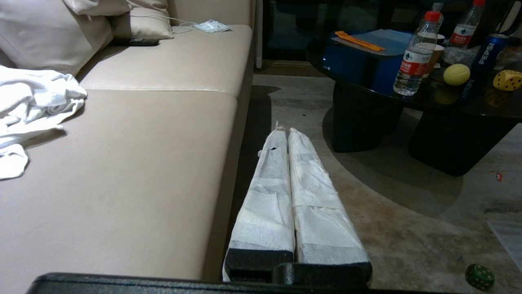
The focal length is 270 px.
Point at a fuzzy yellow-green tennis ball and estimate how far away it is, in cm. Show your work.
Location: (456, 74)
Edge pixels: (456, 63), (456, 85)
Size in pixels = 85 - 63 = 22 px
Actual size ≈ 6.4 cm
Depth = focal length · actual size / size in pixels = 270 · 6.4 / 22 = 78.5 cm
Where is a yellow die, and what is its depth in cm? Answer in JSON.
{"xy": [506, 80], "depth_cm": 78.3}
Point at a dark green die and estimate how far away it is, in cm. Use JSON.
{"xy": [480, 277], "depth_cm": 73.9}
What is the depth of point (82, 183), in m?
0.431
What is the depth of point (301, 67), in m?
2.117
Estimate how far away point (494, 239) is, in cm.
88.3
